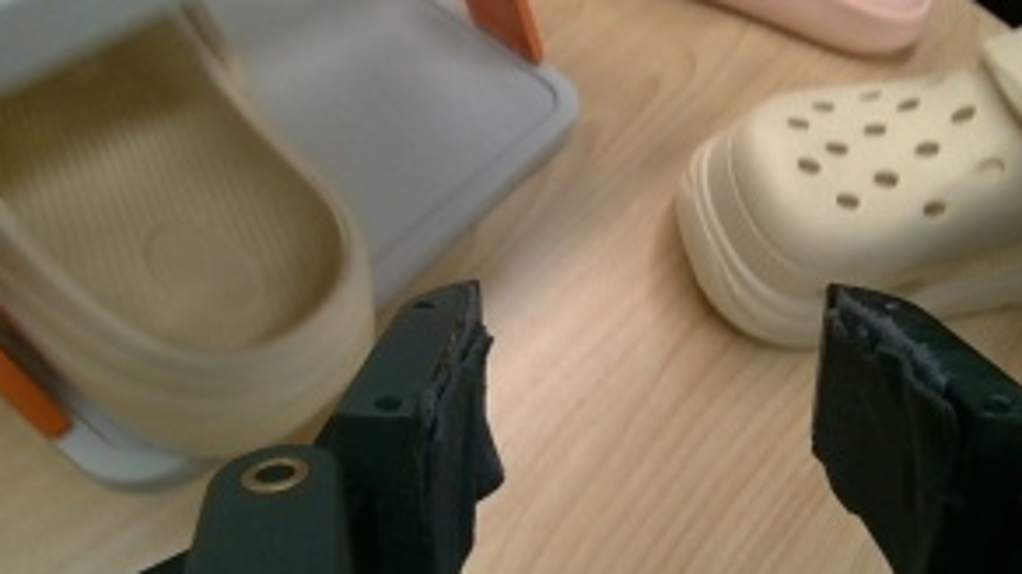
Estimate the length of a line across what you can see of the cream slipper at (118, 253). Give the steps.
True size ≈ 8.3 cm
Edges: (24, 334), (261, 132)
Apparent size = sqrt((261 - 24)^2 + (334 - 132)^2) = 311 px
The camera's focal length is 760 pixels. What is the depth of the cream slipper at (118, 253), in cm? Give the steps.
Depth = focal length * true size / apparent size = 760 * 8.3 / 311 = 20.3 cm
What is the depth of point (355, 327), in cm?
21.7
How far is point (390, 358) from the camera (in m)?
0.087
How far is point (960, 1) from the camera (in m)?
0.492
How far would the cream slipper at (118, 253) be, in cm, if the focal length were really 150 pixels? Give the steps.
Depth = focal length * true size / apparent size = 150 * 8.3 / 311 = 4.0 cm
